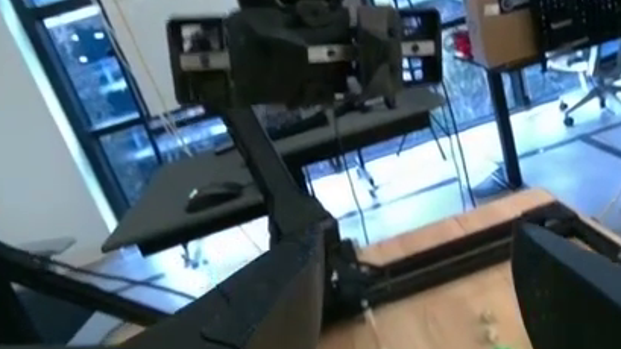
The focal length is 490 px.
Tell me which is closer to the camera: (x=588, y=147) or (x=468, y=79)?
(x=588, y=147)

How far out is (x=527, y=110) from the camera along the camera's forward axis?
3.606m

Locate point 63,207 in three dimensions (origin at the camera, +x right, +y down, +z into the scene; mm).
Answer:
(-1593, 208, 3456)

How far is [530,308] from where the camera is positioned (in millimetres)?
90

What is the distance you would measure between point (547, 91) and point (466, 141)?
2.484 feet

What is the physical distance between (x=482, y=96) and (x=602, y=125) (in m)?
0.847

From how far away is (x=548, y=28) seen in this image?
6.795 ft

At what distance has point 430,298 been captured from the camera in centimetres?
64.6

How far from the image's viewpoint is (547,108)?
3.568 m

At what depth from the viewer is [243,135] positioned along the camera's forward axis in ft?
2.194

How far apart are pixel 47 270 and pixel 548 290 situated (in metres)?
0.661

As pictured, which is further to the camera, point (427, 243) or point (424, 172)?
point (424, 172)

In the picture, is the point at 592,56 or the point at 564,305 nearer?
the point at 564,305

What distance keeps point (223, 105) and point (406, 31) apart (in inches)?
5.38

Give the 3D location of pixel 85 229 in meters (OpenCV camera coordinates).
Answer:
(-1.476, 0.365, 3.517)

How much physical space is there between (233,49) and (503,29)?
2.169 meters

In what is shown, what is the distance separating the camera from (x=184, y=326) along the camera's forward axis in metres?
0.066

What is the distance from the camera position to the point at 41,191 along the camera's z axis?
340.3 cm

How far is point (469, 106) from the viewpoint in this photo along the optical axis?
338.9 cm

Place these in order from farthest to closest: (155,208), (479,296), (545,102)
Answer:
(545,102)
(155,208)
(479,296)

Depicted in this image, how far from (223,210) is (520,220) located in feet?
1.974

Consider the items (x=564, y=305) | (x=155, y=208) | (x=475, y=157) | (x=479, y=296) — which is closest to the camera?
(x=564, y=305)

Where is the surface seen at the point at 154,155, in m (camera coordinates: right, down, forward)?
(-1.079, -0.138, 3.636)
